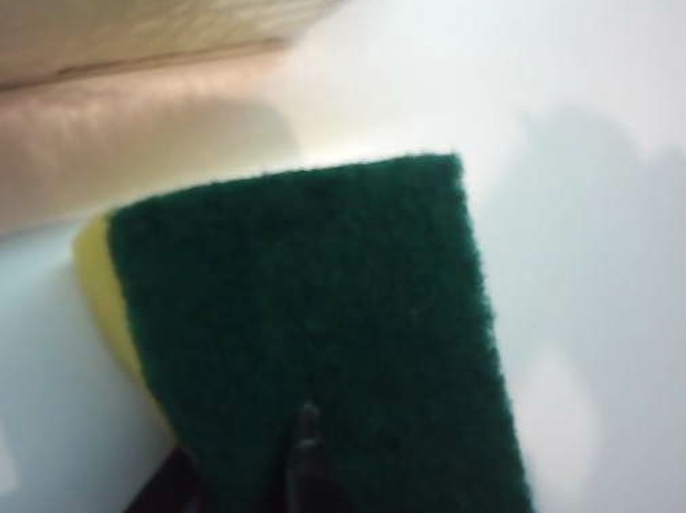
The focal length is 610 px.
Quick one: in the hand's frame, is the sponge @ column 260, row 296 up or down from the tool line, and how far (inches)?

Move 0.9 in up.

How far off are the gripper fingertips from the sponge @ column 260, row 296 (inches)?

Close to 0.9 in.

